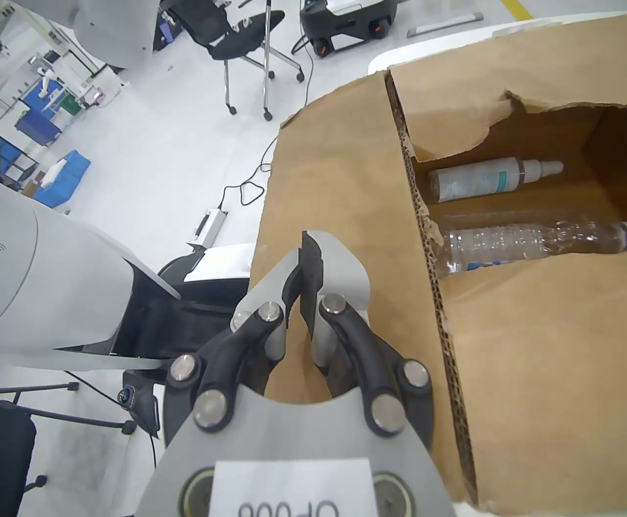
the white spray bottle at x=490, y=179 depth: 25 cm
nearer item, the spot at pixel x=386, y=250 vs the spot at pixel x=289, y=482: the spot at pixel x=289, y=482
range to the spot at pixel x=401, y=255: 13 cm
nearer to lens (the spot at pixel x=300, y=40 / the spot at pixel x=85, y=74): the spot at pixel x=300, y=40
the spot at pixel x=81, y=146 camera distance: 277 cm
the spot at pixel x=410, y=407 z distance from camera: 6 cm
